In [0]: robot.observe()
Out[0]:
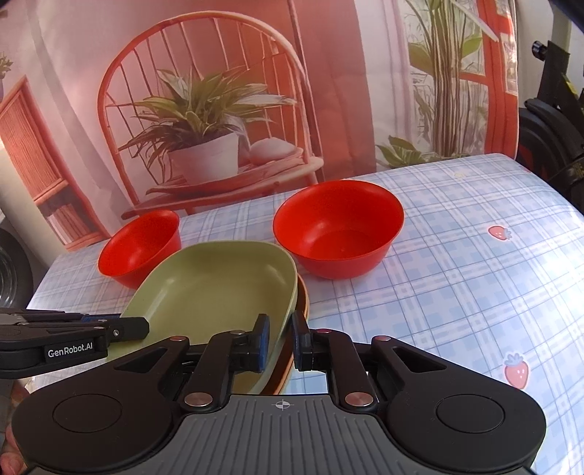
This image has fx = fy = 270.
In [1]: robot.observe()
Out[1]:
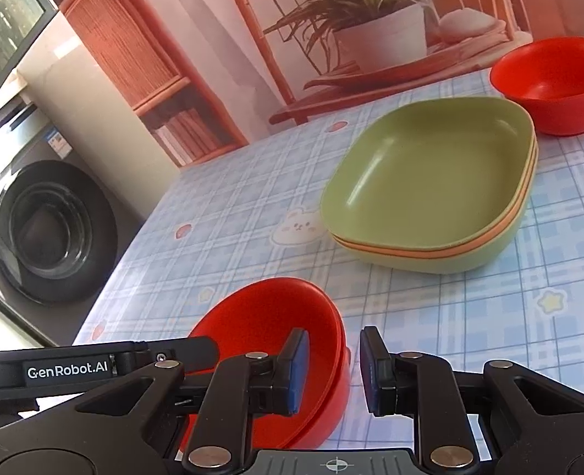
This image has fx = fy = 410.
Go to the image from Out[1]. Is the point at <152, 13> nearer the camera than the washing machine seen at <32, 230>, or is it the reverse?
The point at <152, 13> is the nearer one.

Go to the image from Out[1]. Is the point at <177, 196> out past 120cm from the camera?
No

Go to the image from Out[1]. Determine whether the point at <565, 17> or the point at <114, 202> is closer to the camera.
The point at <565, 17> is nearer the lens.

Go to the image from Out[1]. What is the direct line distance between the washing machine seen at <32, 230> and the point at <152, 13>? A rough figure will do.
It comes to 94cm.

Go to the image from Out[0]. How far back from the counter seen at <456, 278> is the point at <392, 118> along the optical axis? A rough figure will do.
The point at <392, 118> is 25cm farther back.

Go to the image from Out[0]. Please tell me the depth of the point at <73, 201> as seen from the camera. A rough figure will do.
It's 51cm away.

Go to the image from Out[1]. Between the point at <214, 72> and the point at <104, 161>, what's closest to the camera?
Pretty sure it's the point at <214, 72>.

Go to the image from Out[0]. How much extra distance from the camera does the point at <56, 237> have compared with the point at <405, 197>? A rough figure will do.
By about 27cm.

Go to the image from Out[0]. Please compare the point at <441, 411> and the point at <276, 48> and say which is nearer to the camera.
It looks like the point at <441, 411> is nearer.

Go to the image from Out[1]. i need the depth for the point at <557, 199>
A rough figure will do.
Maybe 23cm.

